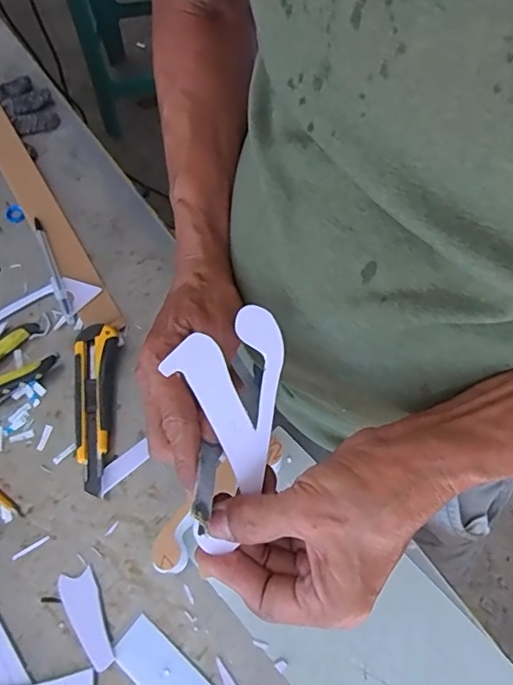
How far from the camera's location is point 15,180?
63.0 centimetres

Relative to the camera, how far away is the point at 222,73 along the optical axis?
393 millimetres

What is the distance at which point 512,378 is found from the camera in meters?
0.284

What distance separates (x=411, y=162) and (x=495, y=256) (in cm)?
5.8

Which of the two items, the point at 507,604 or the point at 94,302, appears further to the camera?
the point at 507,604

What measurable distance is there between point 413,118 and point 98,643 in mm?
449

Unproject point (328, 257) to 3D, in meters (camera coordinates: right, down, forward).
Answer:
(0.040, -0.047, 0.287)

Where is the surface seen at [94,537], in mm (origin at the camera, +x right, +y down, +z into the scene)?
(-146, 175, 469)

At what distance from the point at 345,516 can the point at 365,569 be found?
31mm

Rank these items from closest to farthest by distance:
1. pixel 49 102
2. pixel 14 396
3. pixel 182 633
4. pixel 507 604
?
1. pixel 182 633
2. pixel 14 396
3. pixel 49 102
4. pixel 507 604

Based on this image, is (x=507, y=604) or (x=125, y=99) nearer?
(x=507, y=604)

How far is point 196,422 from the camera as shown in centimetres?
29.7

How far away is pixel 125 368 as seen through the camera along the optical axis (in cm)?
53.5

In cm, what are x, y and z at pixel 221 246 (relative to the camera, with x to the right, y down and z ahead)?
(-2.4, -6.7, 36.2)

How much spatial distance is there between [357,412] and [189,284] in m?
0.135

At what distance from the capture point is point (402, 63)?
20.4cm

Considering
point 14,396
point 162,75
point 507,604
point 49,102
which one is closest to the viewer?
point 162,75

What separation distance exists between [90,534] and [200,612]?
121 mm

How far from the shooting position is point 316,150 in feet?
0.919

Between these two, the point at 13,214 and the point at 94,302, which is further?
the point at 13,214

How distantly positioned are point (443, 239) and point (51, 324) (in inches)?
17.31

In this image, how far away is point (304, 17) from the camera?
22.4cm

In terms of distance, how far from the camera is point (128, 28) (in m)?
1.769
